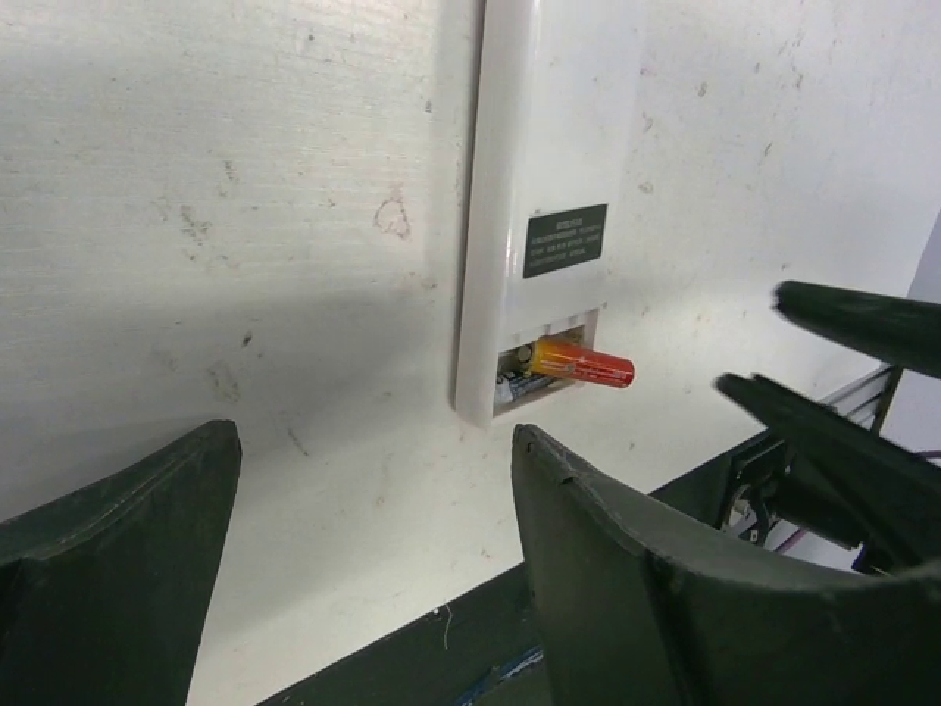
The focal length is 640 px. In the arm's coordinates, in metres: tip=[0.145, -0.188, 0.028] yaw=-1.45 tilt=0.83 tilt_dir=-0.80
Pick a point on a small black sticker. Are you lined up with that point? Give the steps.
Small black sticker: pixel (563, 234)
Spot straight below the gripper: (313, 396)
Gap right in the image ≈ 0.075 m
Gap up in the image ≈ 0.034 m
Image right, in the arm's axes = (cos(yaw), sin(yaw)) = (cos(-1.45), sin(-1.45)) = (0.121, -0.993)
Image up, in the arm's axes = (-sin(yaw), cos(yaw)) = (0.993, 0.121)
Move = gap right × image right + gap up × image up = 0.075 × (0.121, -0.993) + 0.034 × (0.993, 0.121) = (0.043, -0.070) m
Target = tip + move = (0.145, -0.188) + (0.043, -0.070) = (0.188, -0.258) m
Distance to move = √(0.043² + (-0.070)²) = 0.082 m
Lined up (within 0.02 m)? 0.082 ≥ 0.02, so no
